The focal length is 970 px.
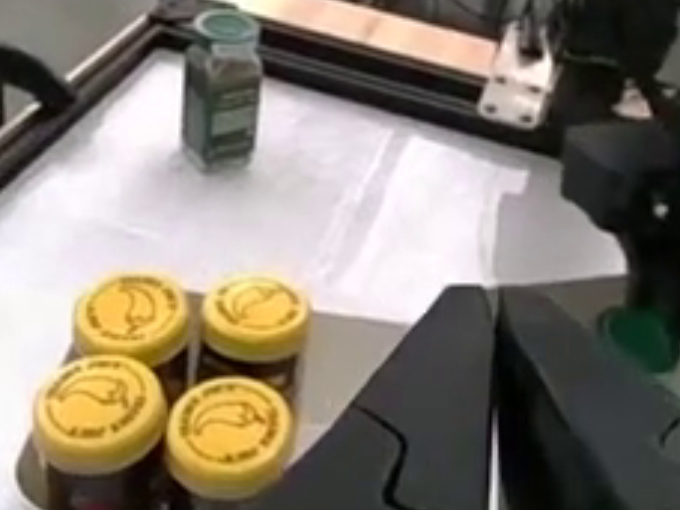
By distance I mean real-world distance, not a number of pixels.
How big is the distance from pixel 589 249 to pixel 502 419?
2.048 feet

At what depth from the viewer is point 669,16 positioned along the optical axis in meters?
0.661

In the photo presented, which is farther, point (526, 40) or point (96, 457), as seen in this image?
point (526, 40)

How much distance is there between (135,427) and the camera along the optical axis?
378mm

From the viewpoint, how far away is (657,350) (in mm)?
469

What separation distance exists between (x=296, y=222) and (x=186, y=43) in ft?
0.828

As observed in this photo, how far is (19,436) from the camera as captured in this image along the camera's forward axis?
512mm

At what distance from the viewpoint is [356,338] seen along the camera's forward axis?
494 millimetres

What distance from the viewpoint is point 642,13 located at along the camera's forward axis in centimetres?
66.2

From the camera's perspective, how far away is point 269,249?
651 millimetres

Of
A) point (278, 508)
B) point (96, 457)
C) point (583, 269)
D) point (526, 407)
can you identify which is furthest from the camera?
point (583, 269)

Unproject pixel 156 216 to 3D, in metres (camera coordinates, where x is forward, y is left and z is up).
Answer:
(0.661, 0.122, 0.027)

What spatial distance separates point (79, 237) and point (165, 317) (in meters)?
0.232

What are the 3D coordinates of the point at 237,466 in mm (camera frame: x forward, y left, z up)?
(372, 38, -78)

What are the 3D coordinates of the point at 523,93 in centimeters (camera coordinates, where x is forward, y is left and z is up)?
(81.5, -15.8, 13.9)

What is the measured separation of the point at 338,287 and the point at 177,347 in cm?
21.6

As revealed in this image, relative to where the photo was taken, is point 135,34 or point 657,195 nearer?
point 657,195

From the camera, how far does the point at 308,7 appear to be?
92.8 cm

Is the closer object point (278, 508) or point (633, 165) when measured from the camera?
point (278, 508)

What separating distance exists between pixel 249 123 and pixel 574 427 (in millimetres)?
638

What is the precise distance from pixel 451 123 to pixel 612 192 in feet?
1.282

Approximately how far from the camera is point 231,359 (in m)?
0.428

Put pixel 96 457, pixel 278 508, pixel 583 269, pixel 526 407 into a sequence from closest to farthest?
pixel 278 508, pixel 526 407, pixel 96 457, pixel 583 269
